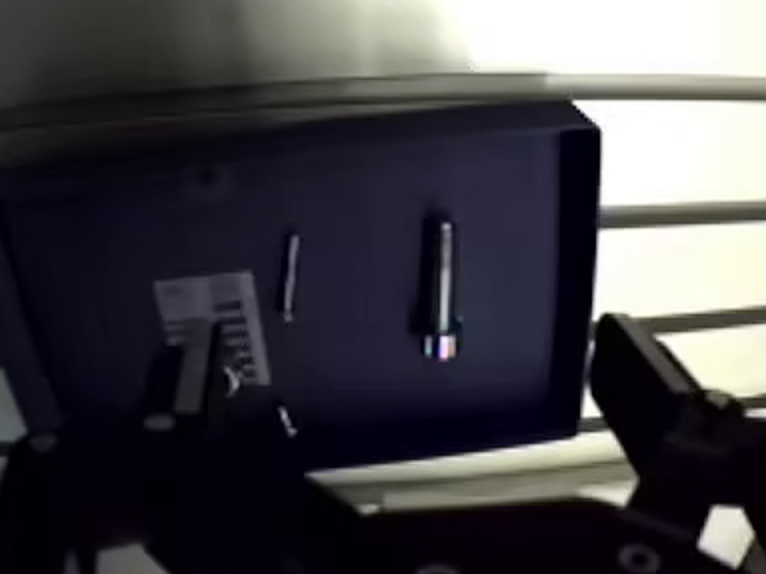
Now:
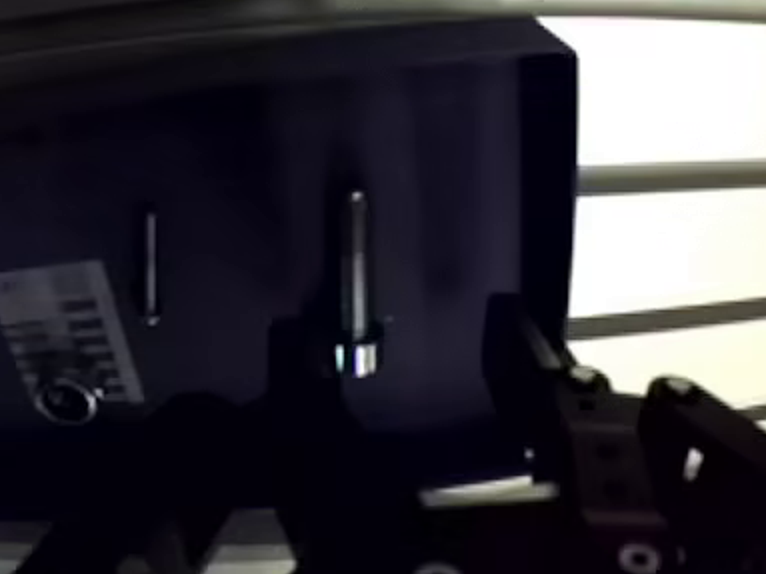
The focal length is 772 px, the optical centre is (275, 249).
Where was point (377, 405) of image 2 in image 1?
[448, 387]
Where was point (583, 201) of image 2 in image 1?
[603, 233]
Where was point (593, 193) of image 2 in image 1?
[611, 227]
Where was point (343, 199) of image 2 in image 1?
[436, 228]
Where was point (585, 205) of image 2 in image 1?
[605, 236]
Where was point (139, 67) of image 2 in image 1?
[293, 130]
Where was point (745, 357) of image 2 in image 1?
[727, 356]
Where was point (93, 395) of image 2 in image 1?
[236, 376]
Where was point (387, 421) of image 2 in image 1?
[454, 400]
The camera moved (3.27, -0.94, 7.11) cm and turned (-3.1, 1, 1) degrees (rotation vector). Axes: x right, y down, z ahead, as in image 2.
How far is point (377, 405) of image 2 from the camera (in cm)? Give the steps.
In image 1: (448, 387)
Lens distortion: small
Without the rotation = (448, 387) rotated by (3.1, -1, -1) degrees = (435, 341)
Shift in y = 341 − 405 = -64 px
Pixels from centre = 341 − 249 = 92 px
Depth = (focal length × move down − pixels from centre × move ahead) / shift = (772 × (-0.94) − 92 × 7.11) / (-64) = (-725.68 − 654.12) / (-64) = -1379.8 / (-64) = 21.6 cm
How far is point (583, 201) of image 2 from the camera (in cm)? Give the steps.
In image 1: (603, 233)
Lens distortion: too large to triangulate
Depth ≈ 19.9 cm
